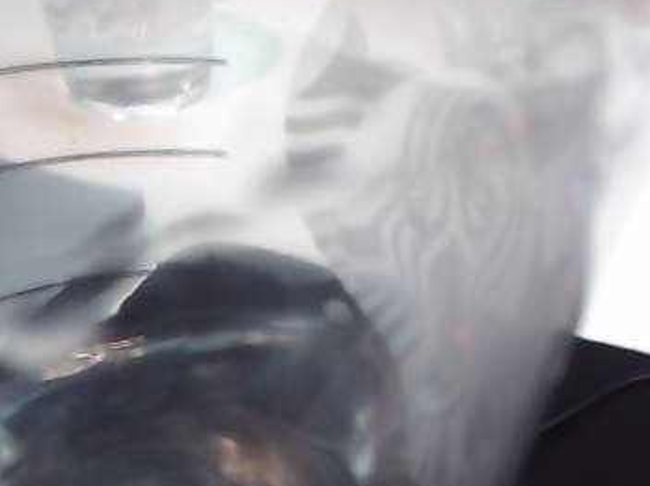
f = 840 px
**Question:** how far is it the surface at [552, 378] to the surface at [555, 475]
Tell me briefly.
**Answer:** I'd say 3.3 centimeters.

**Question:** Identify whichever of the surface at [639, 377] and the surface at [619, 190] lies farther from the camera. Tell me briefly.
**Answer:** The surface at [619, 190] is further away.

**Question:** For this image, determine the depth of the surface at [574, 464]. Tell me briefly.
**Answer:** The depth is 20.5 centimeters.

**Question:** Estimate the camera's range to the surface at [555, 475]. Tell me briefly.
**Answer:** Maybe 20.2 centimeters.

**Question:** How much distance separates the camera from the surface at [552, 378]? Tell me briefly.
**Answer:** The camera is 22.9 centimeters from the surface at [552, 378].

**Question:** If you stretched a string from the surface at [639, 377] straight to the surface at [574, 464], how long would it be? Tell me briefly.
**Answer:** Around 3.8 centimeters, point to point.

